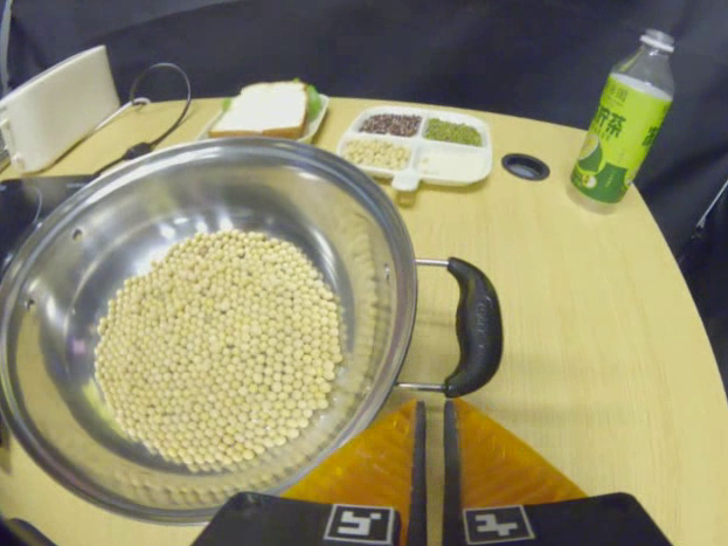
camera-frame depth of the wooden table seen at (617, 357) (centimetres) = 20.6
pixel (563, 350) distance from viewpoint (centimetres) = 21.9
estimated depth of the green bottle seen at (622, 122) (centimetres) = 23.7
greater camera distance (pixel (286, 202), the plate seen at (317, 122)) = plate seen at (317, 122)
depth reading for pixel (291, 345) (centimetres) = 21.4
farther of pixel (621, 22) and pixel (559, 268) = pixel (621, 22)
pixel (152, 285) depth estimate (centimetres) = 24.1
